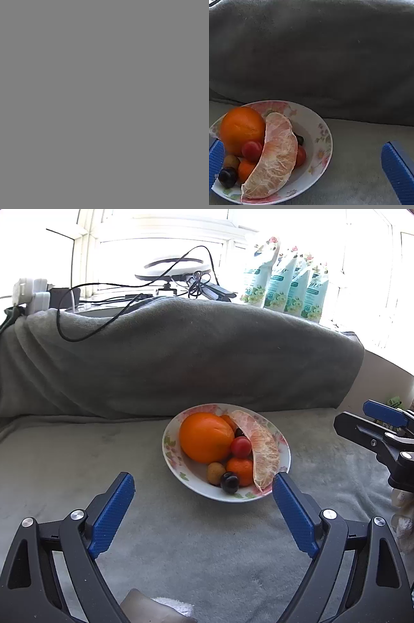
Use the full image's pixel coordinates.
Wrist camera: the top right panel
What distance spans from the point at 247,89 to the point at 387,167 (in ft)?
0.968

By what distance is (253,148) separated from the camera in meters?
0.227

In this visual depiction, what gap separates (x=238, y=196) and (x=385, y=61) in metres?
0.245

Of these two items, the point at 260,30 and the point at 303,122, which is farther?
the point at 303,122

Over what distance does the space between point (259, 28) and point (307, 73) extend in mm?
95

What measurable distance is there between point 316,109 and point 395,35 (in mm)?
173

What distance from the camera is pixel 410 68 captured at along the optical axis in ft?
0.852

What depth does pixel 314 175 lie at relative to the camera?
0.230 metres

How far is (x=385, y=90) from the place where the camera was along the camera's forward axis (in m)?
0.292

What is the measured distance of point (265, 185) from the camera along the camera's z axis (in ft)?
0.677

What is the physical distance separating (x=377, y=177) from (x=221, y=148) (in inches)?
8.19

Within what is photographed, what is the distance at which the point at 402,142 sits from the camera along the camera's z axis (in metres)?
0.294

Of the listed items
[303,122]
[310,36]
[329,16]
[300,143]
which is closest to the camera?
[329,16]

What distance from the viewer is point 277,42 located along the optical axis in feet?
0.904

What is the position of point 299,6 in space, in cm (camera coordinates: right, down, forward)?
(-1.4, -12.2, 24.7)

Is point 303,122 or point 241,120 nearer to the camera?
point 241,120

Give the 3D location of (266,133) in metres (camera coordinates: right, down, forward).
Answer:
(-0.053, 0.037, 0.244)

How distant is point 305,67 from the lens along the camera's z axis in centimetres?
29.9

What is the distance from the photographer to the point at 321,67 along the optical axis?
0.964 feet

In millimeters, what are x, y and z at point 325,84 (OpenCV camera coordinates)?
(21, -27, 313)

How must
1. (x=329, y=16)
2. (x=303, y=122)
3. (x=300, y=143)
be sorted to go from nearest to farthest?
(x=329, y=16)
(x=300, y=143)
(x=303, y=122)

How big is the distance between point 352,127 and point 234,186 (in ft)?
0.643
